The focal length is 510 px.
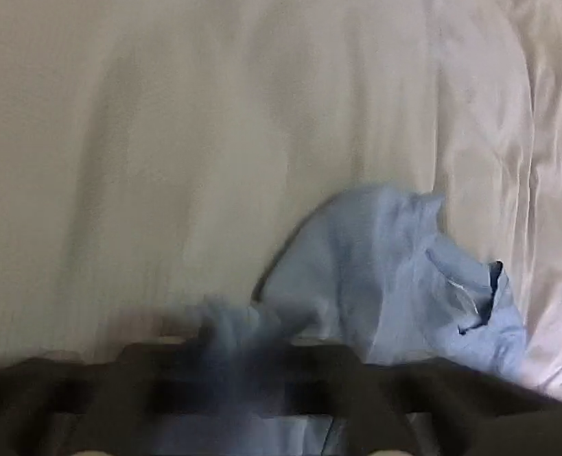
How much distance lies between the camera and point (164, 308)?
171 millimetres

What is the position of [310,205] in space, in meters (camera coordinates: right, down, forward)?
(0.014, -0.010, 0.239)

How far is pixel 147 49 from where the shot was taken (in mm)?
174

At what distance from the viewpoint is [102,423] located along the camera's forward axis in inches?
2.78

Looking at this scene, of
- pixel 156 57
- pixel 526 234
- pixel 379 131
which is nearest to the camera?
pixel 156 57

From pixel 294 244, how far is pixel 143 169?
0.254 feet

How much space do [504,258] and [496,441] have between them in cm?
51.6

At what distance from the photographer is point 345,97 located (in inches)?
11.44

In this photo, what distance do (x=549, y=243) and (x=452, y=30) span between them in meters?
0.346

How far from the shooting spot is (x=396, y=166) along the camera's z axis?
33.7cm

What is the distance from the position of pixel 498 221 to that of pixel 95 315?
1.566 ft

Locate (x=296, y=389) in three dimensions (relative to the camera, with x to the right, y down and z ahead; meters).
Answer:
(0.003, 0.031, 0.095)

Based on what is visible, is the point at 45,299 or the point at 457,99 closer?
the point at 45,299

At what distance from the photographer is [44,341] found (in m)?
0.133

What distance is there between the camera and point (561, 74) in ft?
2.452

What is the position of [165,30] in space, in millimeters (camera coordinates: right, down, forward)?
(-43, -74, 181)

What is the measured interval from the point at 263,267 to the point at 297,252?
0.017 meters

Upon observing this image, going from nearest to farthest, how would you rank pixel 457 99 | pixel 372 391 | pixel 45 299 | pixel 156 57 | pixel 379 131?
pixel 372 391, pixel 45 299, pixel 156 57, pixel 379 131, pixel 457 99

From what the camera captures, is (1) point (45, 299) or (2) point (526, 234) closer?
(1) point (45, 299)

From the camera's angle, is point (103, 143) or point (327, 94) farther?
point (327, 94)

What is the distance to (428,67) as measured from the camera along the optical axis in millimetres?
408

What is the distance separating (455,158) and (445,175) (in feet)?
0.117

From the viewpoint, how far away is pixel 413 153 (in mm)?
364
